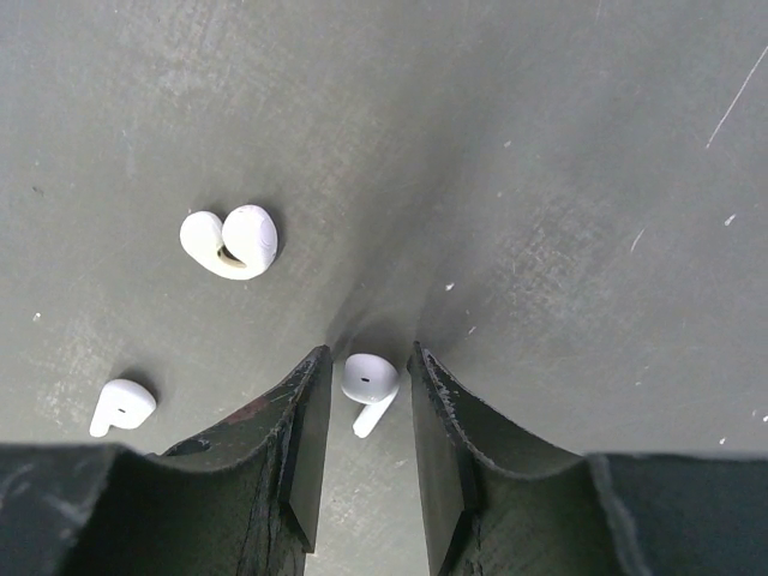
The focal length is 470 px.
The real width of the white earbud near [246, 233] is roughly 2.7cm.
The camera's distance to the white earbud near [246, 233] comes out to 13.1cm.
